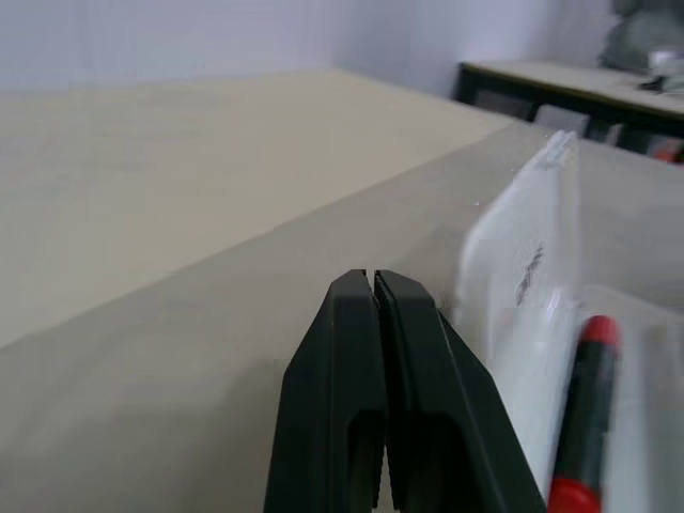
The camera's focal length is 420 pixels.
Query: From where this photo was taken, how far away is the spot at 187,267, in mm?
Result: ~224 millimeters
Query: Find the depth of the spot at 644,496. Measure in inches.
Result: ~5.8 inches
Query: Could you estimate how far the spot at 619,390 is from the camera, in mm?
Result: ~189 millimeters
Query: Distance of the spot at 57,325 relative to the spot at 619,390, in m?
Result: ~0.248 meters
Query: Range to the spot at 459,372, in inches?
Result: ~2.6 inches
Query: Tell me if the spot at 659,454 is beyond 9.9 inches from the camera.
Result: no
